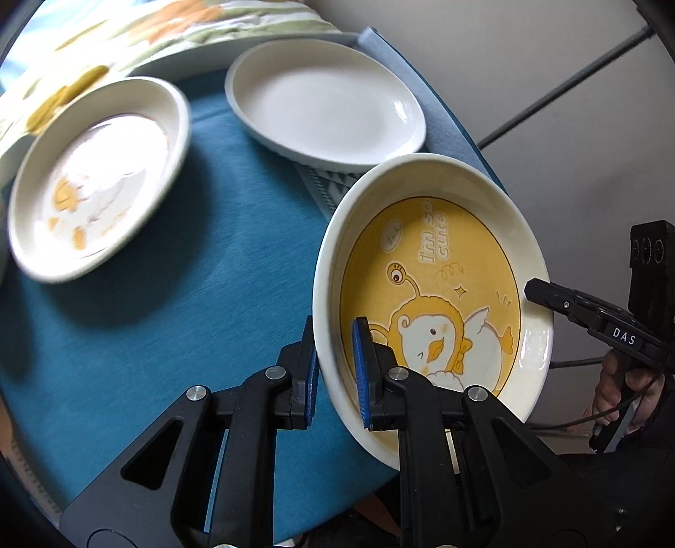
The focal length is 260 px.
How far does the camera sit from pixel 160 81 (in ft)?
0.44

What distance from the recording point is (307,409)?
0.224 ft

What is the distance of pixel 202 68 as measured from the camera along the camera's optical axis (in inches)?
7.06

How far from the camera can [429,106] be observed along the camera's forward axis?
0.22 meters

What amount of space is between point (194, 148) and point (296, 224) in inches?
4.03

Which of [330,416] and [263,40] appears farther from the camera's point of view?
[263,40]

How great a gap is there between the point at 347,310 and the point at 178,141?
152mm

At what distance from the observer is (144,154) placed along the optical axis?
5.74 inches

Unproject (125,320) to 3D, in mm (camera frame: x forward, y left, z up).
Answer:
(119, 133, -39)

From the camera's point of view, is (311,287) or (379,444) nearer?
(379,444)

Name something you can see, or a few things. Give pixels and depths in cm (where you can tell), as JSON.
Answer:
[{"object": "plain white plate", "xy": [325, 101], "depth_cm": 22.4}, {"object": "blue tablecloth", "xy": [190, 295], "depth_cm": 14.0}, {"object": "white duck-print plate", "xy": [97, 181]}, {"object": "black lamp pole", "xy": [570, 84]}, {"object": "yellow duck plate", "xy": [443, 295], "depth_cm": 15.5}]

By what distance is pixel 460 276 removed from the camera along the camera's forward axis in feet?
0.53

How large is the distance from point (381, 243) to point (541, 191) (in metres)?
0.57

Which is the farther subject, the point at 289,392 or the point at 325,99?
the point at 325,99

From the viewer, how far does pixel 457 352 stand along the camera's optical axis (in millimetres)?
149

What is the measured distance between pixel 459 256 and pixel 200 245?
0.17 m

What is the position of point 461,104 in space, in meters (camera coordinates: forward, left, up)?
(0.530, -0.316, 0.393)

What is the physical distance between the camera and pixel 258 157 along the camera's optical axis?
0.18m
